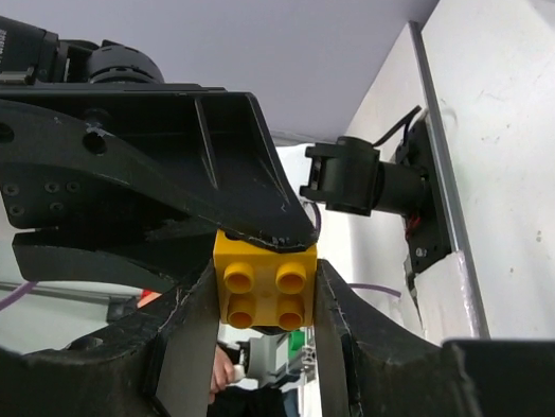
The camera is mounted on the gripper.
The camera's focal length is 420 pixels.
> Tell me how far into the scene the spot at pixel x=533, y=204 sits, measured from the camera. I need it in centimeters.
Depth: 35.1 cm.
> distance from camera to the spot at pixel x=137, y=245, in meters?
Estimated at 0.173 m.
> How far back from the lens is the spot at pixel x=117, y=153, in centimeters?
I'd say 14.1 cm.
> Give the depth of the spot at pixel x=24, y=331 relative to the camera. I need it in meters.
Roughly 2.350 m from the viewpoint.
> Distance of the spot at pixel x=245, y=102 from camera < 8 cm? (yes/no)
no
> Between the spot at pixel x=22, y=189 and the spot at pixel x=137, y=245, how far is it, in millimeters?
I'd say 51 mm.
